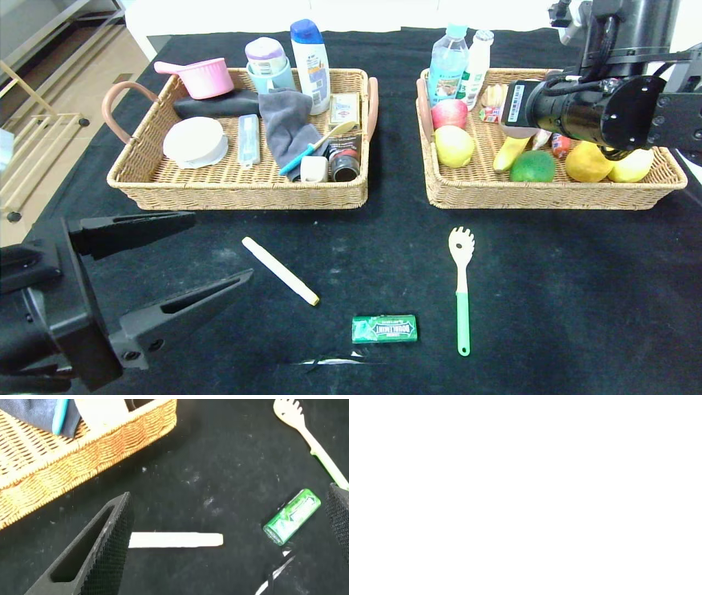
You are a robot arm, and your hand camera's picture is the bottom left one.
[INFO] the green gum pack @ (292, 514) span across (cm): 3.0
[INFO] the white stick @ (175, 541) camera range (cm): 28.6
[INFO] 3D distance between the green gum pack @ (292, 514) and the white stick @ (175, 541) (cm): 14.6
